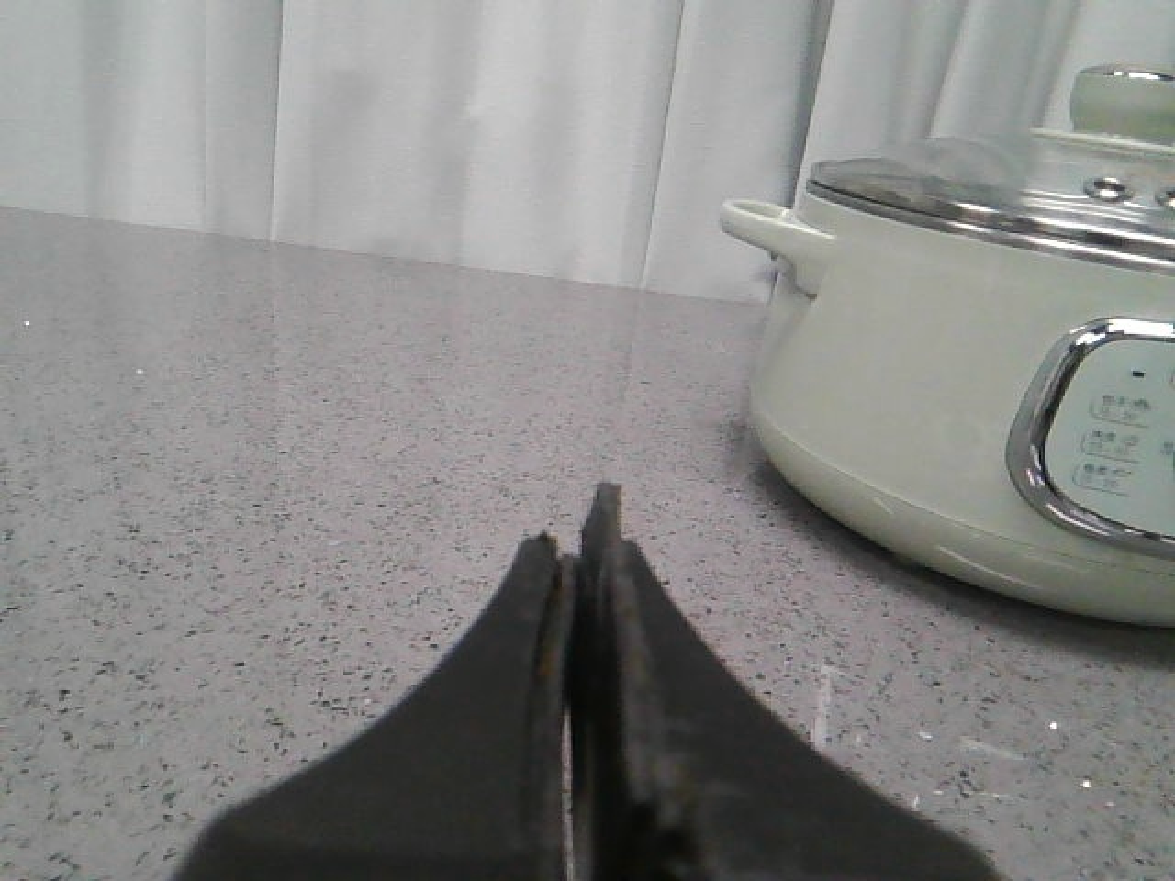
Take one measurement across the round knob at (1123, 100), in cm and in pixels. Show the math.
True size ≈ 2.6 cm
Endpoints: (1121, 135), (1126, 65)
Size in the image = √((1126 − 1121)² + (135 − 65)²) = 70 px
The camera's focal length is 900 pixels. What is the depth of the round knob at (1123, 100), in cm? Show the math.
Distance from the camera = focal length × true size / size in the image = 900 × 2.6 / 70 = 33.4 cm
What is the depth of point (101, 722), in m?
0.22
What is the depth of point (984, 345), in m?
0.30
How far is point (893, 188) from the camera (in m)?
0.33
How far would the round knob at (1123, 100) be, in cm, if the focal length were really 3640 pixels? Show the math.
Distance from the camera = focal length × true size / size in the image = 3640 × 2.6 / 70 = 135.2 cm
